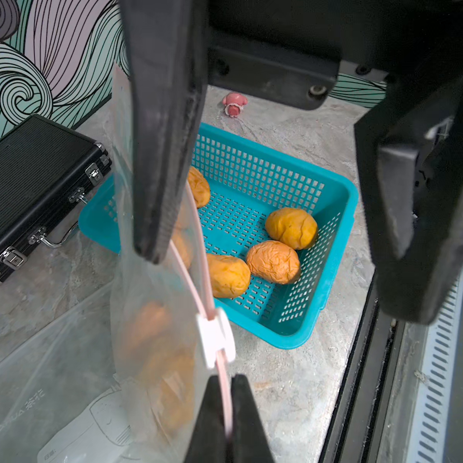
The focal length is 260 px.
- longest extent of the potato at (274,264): 0.083 m
